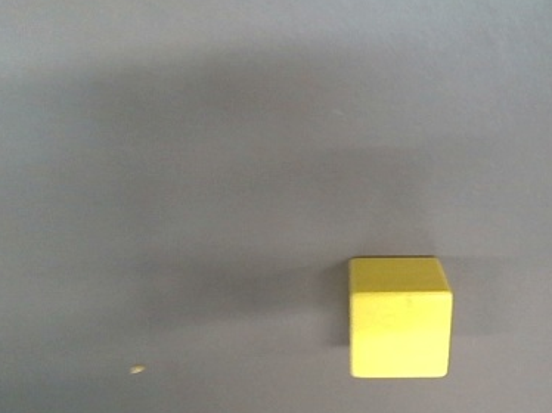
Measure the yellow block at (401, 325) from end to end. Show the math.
Real size ≈ 6.5 cm
Edge pixels: (401, 257), (401, 376)
Apparent size = 376 − 257 = 119 px
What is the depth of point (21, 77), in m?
0.287
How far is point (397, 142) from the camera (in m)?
0.300
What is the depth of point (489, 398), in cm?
35.8
